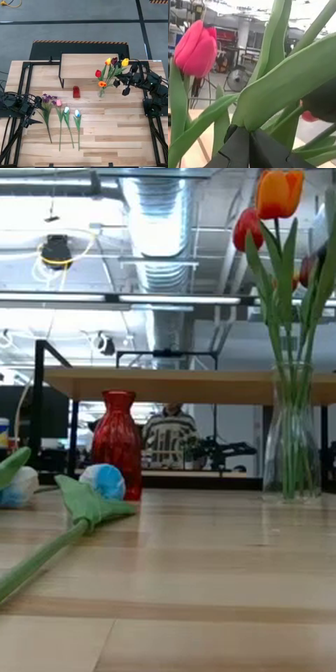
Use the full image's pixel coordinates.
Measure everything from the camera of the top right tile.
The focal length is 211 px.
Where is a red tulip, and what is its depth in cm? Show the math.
Pixel: (196, 48)
Edge pixels: (184, 74), (210, 26)
Size in pixels = √((210 − 184)² + (74 − 26)²) = 55 px
Real size ≈ 4.9 cm
Depth = focal length × real size / size in pixels = 211 × 4.9 / 55 = 18.8 cm
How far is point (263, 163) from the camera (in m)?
0.075
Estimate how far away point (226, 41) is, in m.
4.935
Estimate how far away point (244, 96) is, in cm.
10.9
